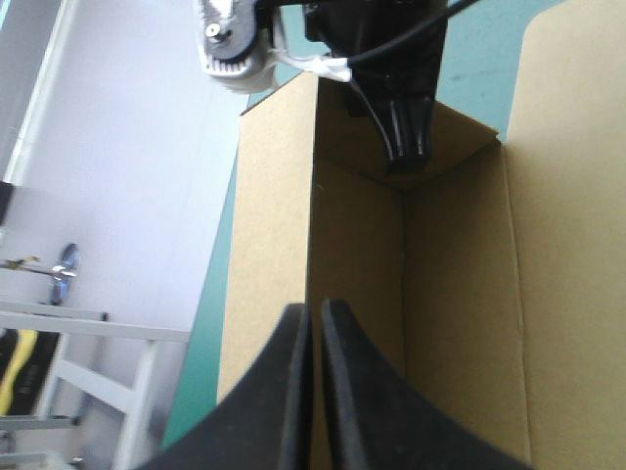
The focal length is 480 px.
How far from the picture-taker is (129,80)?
3209 mm

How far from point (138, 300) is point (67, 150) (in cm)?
198.2

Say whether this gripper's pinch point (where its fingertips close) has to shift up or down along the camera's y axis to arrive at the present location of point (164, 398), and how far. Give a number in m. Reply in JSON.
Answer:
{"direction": "down", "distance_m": 0.731}

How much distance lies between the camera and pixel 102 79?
3606 mm

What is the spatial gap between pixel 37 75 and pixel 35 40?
12.51 inches

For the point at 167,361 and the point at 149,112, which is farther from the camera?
the point at 149,112

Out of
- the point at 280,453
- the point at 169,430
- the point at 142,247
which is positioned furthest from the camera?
the point at 142,247

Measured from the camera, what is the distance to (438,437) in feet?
0.210

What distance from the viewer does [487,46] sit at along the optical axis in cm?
45.1

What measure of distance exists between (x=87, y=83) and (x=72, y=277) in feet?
5.522

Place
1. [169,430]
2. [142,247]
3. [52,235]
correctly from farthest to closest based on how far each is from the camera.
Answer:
[52,235]
[142,247]
[169,430]

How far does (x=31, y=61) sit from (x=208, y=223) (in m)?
3.507

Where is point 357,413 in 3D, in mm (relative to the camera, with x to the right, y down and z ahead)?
(7, 30, 71)

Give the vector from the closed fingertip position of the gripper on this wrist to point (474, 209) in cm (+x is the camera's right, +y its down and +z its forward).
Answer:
(10.8, -3.3, 20.1)

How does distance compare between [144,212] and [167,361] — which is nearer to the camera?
[167,361]

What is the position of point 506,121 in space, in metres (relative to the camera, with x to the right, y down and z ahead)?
(0.167, -0.075, 0.413)

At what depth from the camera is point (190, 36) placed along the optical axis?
2.743 meters

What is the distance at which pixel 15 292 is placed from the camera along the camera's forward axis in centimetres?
360.9

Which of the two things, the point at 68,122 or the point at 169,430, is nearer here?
the point at 169,430

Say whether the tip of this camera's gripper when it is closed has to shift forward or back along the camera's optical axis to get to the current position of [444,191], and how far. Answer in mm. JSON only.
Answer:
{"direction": "forward", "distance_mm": 233}

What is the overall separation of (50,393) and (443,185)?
8.578ft

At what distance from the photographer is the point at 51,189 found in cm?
375.7

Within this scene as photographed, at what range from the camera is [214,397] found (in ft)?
1.935

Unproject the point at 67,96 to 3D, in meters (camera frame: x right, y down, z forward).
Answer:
(-2.059, -0.974, 4.155)

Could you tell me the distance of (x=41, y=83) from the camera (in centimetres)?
460.5

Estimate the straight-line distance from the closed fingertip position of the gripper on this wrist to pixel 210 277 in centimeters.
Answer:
56.6

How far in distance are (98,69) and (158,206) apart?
1857mm
